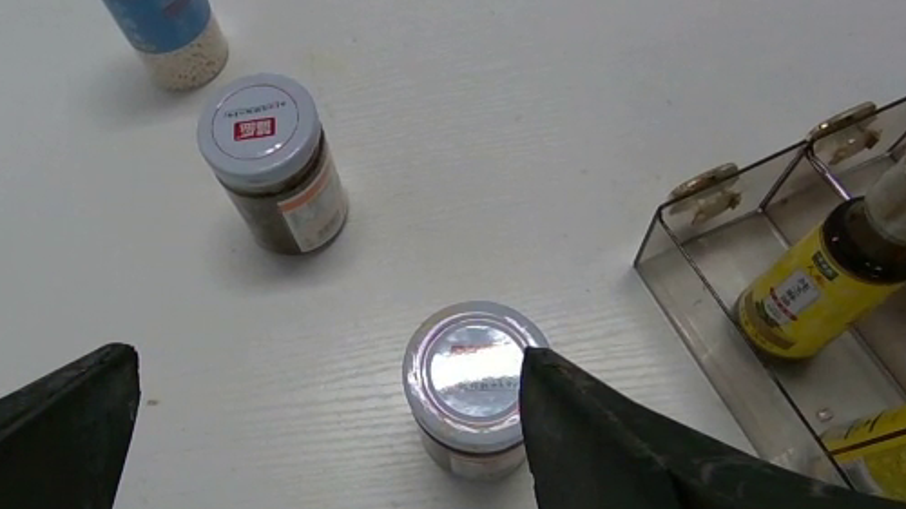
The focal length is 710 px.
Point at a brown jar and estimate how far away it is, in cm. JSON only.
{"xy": [261, 131], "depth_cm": 34.9}
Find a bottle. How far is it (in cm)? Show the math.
Pixel: (868, 247)
Edges: (828, 218), (888, 295)
Apparent size = sqrt((888 - 828)**2 + (295 - 218)**2) = 98 px
Real size ~ 3.7 cm
Depth = focal length * real size / apparent size = 710 * 3.7 / 98 = 26.8 cm
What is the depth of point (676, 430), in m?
0.097
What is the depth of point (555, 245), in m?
0.404
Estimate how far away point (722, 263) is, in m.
0.385
